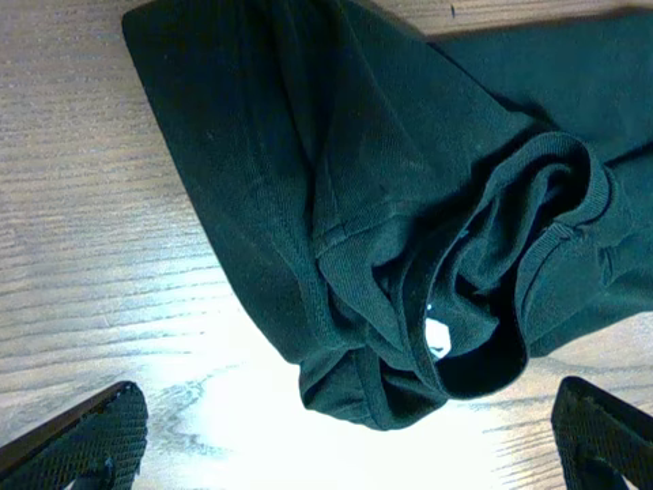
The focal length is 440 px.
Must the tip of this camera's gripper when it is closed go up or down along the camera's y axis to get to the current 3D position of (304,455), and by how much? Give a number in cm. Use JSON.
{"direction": "down", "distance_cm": 8.1}

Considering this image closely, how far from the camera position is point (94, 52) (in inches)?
7.62

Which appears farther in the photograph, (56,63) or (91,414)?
(56,63)

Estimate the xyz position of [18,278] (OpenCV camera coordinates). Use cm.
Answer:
(-14.0, 1.5, 20.4)

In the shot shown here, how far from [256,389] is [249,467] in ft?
0.147

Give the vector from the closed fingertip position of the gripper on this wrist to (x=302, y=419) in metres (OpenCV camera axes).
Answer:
(-0.015, 0.060, 0.142)

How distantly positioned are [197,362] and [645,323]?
26.2 centimetres

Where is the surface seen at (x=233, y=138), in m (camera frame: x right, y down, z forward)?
(-0.037, -0.043, 0.177)

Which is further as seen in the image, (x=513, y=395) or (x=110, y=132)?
(x=513, y=395)

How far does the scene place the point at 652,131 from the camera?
0.229 meters

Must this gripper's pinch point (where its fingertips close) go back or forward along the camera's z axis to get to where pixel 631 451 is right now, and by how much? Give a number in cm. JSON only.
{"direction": "back", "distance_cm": 3.3}

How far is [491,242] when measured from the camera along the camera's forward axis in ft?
0.612

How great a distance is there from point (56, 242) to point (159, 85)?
0.284 feet

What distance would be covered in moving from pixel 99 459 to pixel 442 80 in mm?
172

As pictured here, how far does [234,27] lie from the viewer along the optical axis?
0.588ft

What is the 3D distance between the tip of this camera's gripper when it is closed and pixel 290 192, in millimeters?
95

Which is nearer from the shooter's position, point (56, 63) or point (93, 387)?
point (56, 63)

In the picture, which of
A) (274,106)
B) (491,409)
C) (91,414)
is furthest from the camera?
(491,409)

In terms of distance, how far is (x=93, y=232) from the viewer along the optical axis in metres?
0.206

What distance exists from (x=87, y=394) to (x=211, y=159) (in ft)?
0.435

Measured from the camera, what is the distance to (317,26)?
175 millimetres

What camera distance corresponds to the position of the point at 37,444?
6.7cm

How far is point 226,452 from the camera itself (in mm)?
233

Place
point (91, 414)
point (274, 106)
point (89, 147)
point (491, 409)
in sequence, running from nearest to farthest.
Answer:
1. point (91, 414)
2. point (274, 106)
3. point (89, 147)
4. point (491, 409)

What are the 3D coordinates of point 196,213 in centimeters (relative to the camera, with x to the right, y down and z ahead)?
(-5.7, -1.4, 19.7)

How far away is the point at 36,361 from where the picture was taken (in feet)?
0.693
